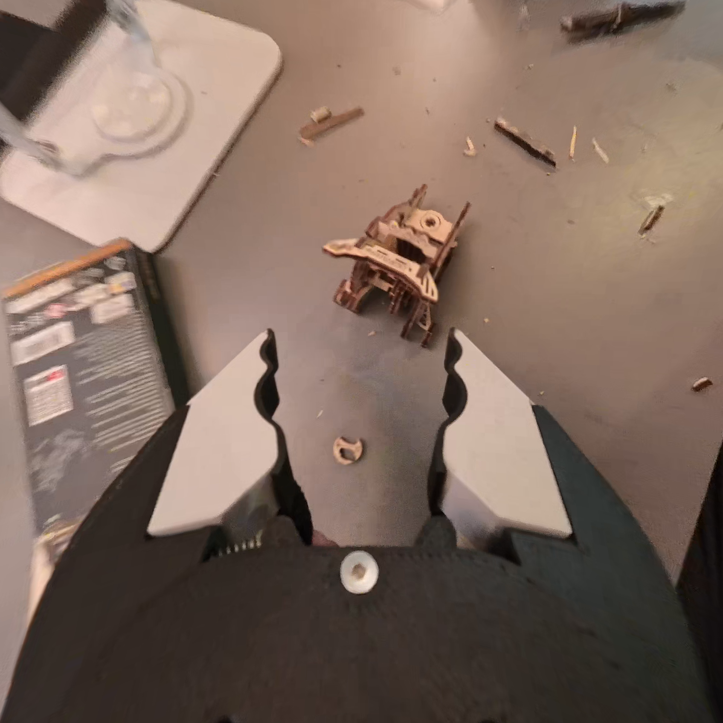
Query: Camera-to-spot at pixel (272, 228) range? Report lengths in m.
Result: 0.229
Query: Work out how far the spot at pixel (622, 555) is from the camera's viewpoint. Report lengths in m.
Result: 0.055
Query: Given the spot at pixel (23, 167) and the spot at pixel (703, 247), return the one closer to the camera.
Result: spot at pixel (703, 247)
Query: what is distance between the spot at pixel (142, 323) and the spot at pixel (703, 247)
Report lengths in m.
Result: 0.369
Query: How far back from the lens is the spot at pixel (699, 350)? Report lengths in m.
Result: 0.188
